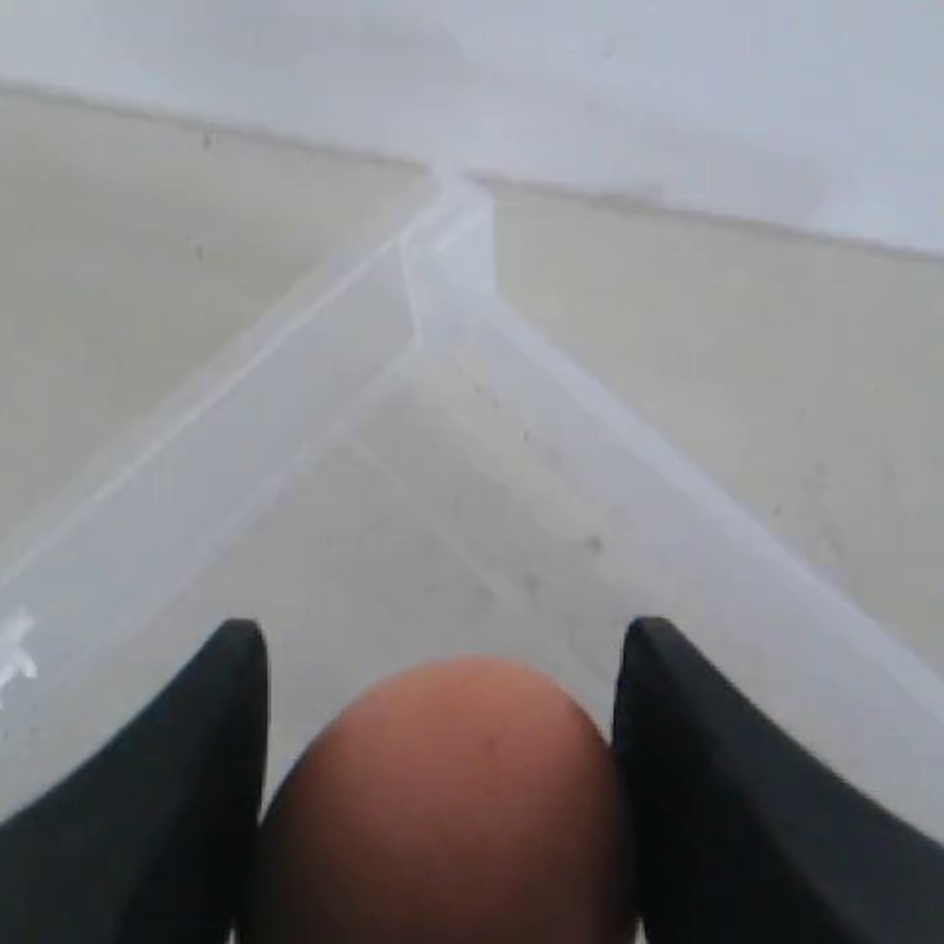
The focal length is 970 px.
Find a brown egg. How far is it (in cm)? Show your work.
Position in the image: (451, 811)
Endpoints: (276, 801), (622, 801)
Apparent size = 622 − 276 = 346 px
True size ≈ 3.6 cm
Distance from the camera = focal length × true size / apparent size = 970 × 3.6 / 346 = 10.1 cm
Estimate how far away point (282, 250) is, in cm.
33.6
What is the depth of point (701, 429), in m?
0.303
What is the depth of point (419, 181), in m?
0.337
